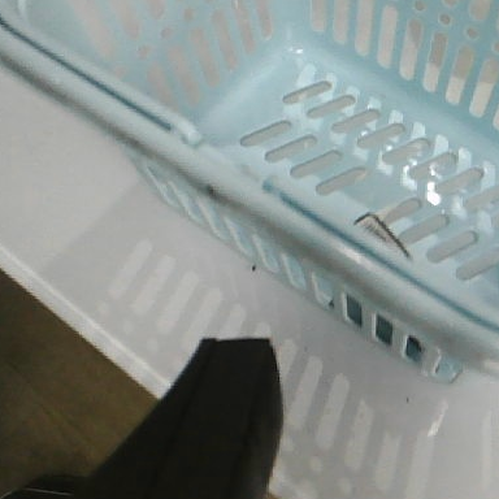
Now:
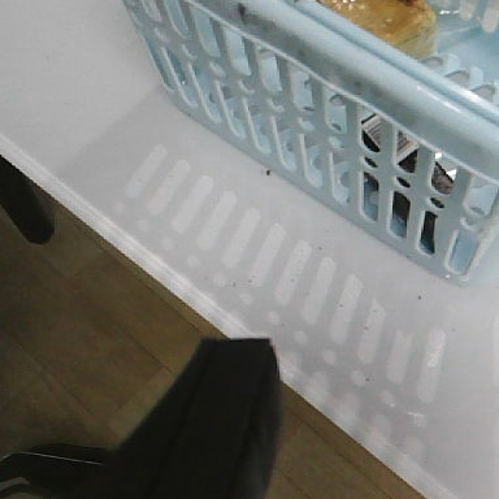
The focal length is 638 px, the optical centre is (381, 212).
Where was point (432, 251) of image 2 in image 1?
[418, 361]
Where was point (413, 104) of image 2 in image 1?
[385, 294]
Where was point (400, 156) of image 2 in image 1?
hidden
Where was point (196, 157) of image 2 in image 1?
[182, 252]
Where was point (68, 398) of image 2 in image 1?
[68, 428]
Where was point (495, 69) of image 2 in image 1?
[484, 151]
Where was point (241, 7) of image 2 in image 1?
[209, 188]
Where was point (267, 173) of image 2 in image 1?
[252, 268]
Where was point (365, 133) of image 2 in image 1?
hidden
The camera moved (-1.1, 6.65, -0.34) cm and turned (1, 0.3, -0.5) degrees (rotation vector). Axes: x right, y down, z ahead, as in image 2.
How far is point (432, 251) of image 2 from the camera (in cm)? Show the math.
In image 1: (418, 361)
Lens distortion: small
Corrected for the turn = (418, 361) rotated by (-1, -0.3, 0.5) degrees = (413, 373)
Parallax in y = 373 - 251 = 122 px
Pixels from centre = 373 - 212 = 161 px
Depth = (focal length × move down - pixels from centre × move ahead) / parallax = (638 × 6.65 - 161 × (-0.34)) / 122 = (4242.7 - (-54.74)) / 122 = 4297.44 / 122 = 35.2 cm
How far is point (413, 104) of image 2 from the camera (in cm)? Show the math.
In image 1: (385, 294)
Lens distortion: small
Corrected for the turn = (385, 294) rotated by (-1, -0.3, 0.5) degrees = (381, 305)
Parallax in y = 305 - 104 = 201 px
Pixels from centre = 305 - 212 = 93 px
Depth = (focal length × move down - pixels from centre × move ahead) / parallax = (638 × 6.65 - 93 × (-0.34)) / 201 = (4242.7 - (-31.62)) / 201 = 4274.32 / 201 = 21.3 cm
